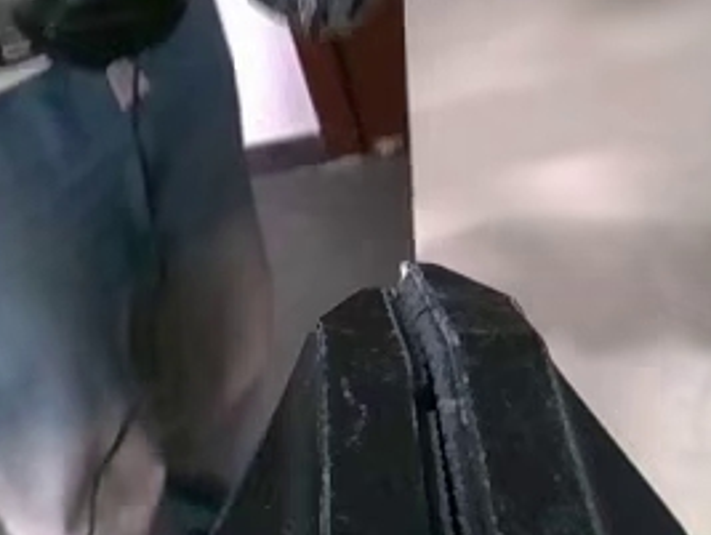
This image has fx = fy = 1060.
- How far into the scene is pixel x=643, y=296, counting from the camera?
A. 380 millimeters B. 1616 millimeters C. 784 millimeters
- A
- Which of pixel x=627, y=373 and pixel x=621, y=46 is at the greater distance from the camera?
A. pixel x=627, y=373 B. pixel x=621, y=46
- B
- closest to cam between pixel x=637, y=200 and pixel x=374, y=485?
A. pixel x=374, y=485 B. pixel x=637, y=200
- A
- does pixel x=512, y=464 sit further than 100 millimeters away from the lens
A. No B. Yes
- A
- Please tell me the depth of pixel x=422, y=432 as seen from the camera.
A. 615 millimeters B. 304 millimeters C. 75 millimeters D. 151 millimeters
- C
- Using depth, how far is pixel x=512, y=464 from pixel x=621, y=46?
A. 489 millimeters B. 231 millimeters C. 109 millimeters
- A
